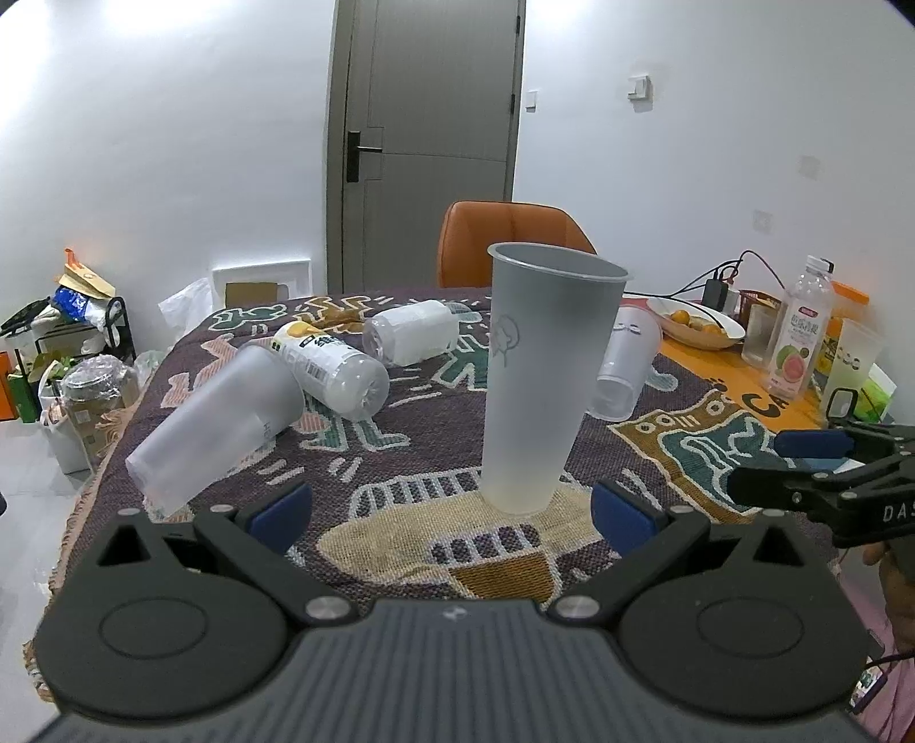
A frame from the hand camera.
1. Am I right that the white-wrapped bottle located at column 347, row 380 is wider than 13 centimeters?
no
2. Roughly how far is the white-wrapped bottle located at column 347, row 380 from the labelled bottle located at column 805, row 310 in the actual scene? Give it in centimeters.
About 60.9 centimeters apart.
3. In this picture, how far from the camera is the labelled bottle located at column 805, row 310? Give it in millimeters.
Depth: 446 millimeters.
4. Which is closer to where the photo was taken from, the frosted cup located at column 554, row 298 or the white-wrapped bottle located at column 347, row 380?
The nearer one is the frosted cup.
